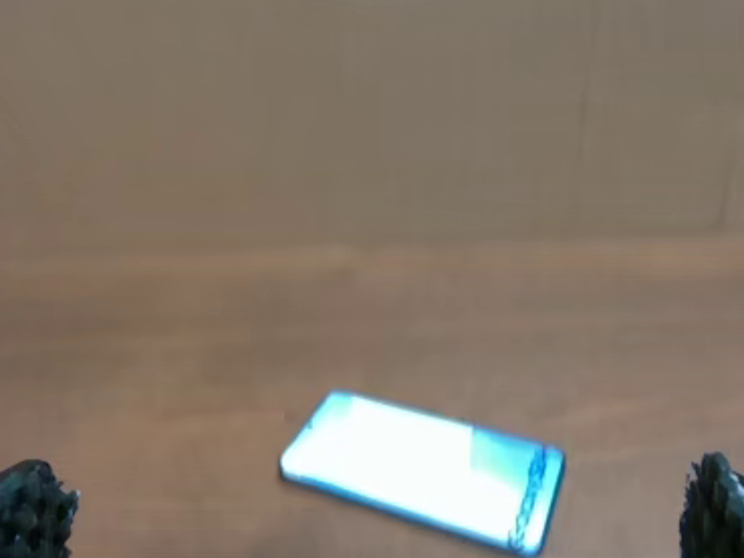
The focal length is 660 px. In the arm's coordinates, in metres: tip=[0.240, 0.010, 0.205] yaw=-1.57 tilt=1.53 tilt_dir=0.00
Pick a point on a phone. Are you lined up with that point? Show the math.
Phone: pixel (422, 472)
Going straight down, the gripper lands: below the picture
Error right in the picture ≈ 0.017 m
Error up in the picture ≈ 0.210 m
Picture right, in the arm's axes = (cos(yaw), sin(yaw)) = (cos(-1.57), sin(-1.57)) = (0.001, -1.000)
Picture up, in the arm's axes = (-sin(yaw), cos(yaw)) = (1.000, 0.001)
Move = error right × picture right + error up × picture up = 0.017 × (0.001, -1.000) + 0.210 × (1.000, 0.001) = (0.210, -0.017) m
Target = tip + move = (0.240, 0.010) + (0.210, -0.017) = (0.450, -0.007) m
Distance to move = √(0.210² + (-0.017)²) = 0.211 m
Lined up (within 0.02 m)? 0.211 ≥ 0.02, so no
